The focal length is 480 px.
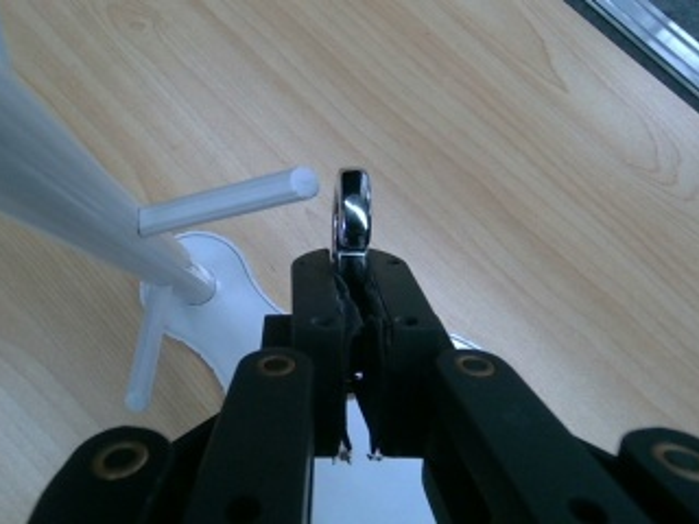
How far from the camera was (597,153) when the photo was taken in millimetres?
291

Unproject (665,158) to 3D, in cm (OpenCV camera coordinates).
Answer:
(18.4, -6.1, 29.5)

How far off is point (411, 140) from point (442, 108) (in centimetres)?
2.8

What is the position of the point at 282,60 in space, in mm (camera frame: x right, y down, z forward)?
(-41, -122, 283)

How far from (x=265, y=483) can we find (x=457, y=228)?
0.786 feet

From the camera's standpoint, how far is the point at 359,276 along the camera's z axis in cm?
10.6

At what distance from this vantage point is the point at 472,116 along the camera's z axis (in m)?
0.288

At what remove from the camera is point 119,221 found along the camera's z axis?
0.109 m

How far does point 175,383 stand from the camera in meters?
0.244

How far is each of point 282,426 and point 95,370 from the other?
0.225 m

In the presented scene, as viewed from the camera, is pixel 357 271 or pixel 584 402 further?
pixel 584 402

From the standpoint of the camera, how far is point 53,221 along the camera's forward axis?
0.092 meters

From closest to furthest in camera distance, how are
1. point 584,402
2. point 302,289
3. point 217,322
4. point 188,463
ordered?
point 188,463
point 302,289
point 217,322
point 584,402

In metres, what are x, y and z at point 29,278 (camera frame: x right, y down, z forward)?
(-0.176, 0.009, 0.245)

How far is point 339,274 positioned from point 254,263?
0.526ft

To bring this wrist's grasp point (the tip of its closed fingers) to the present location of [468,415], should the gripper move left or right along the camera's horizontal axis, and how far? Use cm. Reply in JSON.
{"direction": "right", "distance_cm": 1.7}

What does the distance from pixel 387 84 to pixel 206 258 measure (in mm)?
149

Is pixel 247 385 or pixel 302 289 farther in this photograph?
pixel 302 289

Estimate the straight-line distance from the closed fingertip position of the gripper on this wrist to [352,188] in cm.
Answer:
2.5

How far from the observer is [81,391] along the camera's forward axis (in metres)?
0.238

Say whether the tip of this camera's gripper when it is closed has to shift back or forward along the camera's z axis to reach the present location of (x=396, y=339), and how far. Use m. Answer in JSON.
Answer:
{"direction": "back", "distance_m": 0.034}

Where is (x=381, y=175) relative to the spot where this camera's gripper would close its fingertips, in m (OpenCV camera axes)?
(0.019, -0.056, 0.163)

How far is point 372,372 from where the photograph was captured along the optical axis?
86mm

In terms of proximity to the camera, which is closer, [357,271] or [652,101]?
[357,271]

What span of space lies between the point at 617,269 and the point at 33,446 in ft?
1.080

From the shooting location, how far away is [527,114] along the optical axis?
0.291m

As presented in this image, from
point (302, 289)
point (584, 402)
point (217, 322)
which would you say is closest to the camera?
point (302, 289)
